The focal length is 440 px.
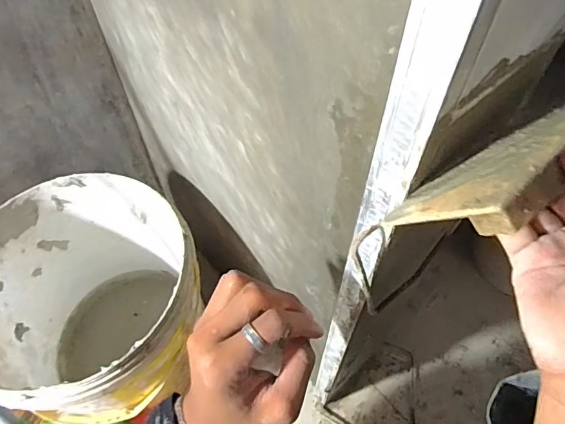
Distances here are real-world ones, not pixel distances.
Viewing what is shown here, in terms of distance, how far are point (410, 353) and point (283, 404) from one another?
2.026 feet

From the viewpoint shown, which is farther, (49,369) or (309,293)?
(49,369)

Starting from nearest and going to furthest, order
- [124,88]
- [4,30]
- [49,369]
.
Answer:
[4,30]
[124,88]
[49,369]

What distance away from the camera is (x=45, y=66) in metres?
0.567

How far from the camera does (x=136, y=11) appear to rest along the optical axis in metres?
0.453

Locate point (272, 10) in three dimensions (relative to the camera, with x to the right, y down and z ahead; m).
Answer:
(-0.006, -0.126, 0.267)

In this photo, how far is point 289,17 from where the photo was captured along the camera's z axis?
0.259 metres

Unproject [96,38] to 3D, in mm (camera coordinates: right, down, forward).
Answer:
(-258, -241, 597)

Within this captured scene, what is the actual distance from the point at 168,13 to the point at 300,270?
0.310 metres

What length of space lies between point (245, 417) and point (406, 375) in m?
0.601

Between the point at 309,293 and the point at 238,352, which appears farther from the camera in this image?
the point at 309,293

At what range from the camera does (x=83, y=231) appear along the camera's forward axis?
28.58 inches

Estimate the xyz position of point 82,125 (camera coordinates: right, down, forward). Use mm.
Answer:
(-307, -133, 667)

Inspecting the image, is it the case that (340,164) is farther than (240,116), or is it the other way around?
(240,116)

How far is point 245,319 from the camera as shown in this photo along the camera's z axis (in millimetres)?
313

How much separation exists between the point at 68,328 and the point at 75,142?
365mm

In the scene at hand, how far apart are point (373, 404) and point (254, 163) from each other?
566 millimetres

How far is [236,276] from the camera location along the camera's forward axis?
331 millimetres

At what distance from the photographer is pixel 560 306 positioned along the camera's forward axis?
0.740 ft

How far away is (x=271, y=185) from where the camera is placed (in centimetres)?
44.0

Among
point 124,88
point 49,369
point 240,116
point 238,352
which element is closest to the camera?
point 238,352

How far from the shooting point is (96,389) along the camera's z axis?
497mm

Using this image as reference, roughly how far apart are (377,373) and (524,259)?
0.646m
